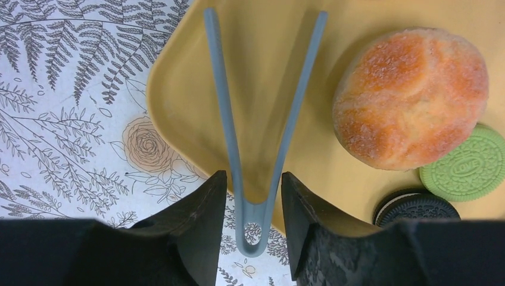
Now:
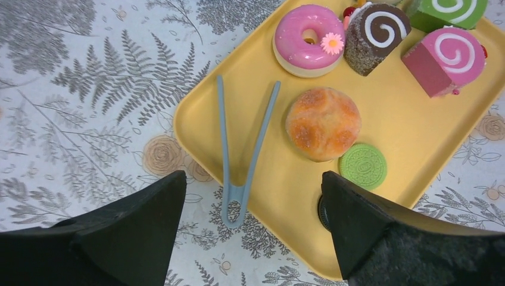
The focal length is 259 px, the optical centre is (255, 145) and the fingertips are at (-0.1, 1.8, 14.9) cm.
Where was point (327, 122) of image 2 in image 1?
[417, 118]
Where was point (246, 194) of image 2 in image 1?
[269, 212]
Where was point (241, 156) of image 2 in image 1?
[260, 150]
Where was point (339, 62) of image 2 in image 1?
out of view
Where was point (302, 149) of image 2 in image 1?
[359, 157]
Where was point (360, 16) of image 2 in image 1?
out of view
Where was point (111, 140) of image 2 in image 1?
[76, 127]
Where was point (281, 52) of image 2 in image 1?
out of view
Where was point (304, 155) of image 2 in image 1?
[362, 160]
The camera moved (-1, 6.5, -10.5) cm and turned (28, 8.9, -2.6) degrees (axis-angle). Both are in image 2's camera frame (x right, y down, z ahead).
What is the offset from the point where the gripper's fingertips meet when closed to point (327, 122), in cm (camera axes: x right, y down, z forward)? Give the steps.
In image 1: (417, 118)
Lens distortion: small
Corrected for the turn = (417, 118) rotated by (-28, -8.9, 2.6) degrees = (373, 254)
Shift in y = 254 - 122 = 132 px
Pixels from centre = 254 - 145 = 109 px
Depth = (focal length * move down - pixels from centre * move ahead) / shift = (259 * 6.5 - 109 * (-10.5)) / 132 = (1683.5 - (-1144.5)) / 132 = 2828 / 132 = 21.4 cm
Right of the camera = (x - centre x) * depth / focal length = (327 - 255) * 21.4 / 259 = 5.9 cm
Down from the camera = (y - centre y) * depth / focal length = (122 - 145) * 21.4 / 259 = -1.9 cm
From the fingertips = (right, down, depth) - fingertips = (5.9, -1.9, 21.4) - (-0.1, 1.8, 14.9) = (6.0, -3.7, 6.5) cm
Between the fingers? no
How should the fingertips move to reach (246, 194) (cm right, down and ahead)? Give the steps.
In image 1: (269, 212)
Lens distortion: small
Corrected for the turn = (269, 212) rotated by (-28, -8.9, 2.6) degrees = (218, 383)
Shift in y = 383 - 194 = 189 px
Pixels from centre = 383 - 145 = 238 px
Depth = (focal length * move down - pixels from centre * move ahead) / shift = (259 * 6.5 - 238 * (-10.5)) / 189 = (1683.5 - (-2499)) / 189 = 4182.5 / 189 = 22.1 cm
Right of the camera = (x - centre x) * depth / focal length = (246 - 255) * 22.1 / 259 = -0.8 cm
Down from the camera = (y - centre y) * depth / focal length = (194 - 145) * 22.1 / 259 = 4.2 cm
From the fingertips = (right, down, depth) - fingertips = (-0.8, 4.2, 22.1) - (-0.1, 1.8, 14.9) = (-0.7, 2.4, 7.2) cm
Between the fingers? no
